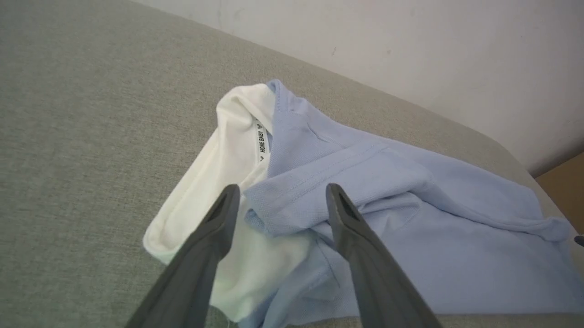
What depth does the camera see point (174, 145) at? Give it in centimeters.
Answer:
17.4 cm.
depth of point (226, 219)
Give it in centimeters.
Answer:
7.9 cm.
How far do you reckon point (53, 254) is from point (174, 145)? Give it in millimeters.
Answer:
95 mm.
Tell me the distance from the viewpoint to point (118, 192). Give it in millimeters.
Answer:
142 mm.
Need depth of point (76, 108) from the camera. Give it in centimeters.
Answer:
16.8 cm.
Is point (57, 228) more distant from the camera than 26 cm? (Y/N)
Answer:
N.
